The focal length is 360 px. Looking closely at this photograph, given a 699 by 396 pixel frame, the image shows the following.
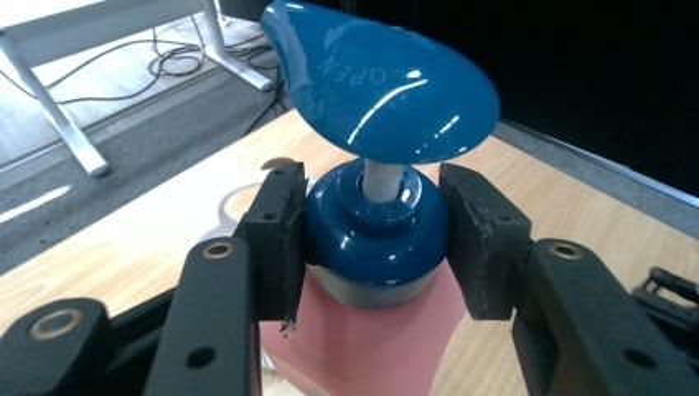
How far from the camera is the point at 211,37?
171.1 centimetres

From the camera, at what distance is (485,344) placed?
0.313m

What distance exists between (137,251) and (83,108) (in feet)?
5.037

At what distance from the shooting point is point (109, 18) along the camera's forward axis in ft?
4.364

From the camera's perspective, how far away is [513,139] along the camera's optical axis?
146.8 centimetres

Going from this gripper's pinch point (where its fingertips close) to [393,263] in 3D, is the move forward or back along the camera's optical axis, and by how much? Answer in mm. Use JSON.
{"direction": "back", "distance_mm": 31}

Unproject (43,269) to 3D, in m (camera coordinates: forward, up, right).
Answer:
(0.354, -0.073, -0.304)

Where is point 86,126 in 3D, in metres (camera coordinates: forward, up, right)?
(1.442, 0.290, -1.065)

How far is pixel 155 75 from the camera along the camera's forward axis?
1.694 m

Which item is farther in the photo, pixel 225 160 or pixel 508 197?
pixel 225 160

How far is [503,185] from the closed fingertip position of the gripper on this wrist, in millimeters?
373

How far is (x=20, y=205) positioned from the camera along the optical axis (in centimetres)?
118.4

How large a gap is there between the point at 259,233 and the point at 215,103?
1.650 m

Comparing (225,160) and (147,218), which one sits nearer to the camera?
(147,218)

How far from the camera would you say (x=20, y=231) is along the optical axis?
112.2cm

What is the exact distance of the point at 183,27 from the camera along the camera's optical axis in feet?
6.603

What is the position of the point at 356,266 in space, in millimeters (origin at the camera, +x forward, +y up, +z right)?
(82, -16, 2)

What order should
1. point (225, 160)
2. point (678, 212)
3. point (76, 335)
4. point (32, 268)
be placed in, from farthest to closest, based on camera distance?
point (678, 212) → point (225, 160) → point (32, 268) → point (76, 335)

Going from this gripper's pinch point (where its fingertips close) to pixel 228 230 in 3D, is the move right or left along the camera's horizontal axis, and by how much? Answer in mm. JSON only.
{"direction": "left", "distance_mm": 105}

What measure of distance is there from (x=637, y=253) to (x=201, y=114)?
1522 millimetres

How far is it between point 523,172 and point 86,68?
2.046 meters

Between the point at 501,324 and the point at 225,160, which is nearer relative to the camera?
the point at 501,324

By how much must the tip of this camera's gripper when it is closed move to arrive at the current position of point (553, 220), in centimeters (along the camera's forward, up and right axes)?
(29.1, -1.9, 22.3)

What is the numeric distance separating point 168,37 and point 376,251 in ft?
7.467

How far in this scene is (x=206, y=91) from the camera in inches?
63.76

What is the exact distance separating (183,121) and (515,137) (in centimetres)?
137.8

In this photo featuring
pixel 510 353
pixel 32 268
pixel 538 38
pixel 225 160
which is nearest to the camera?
pixel 510 353
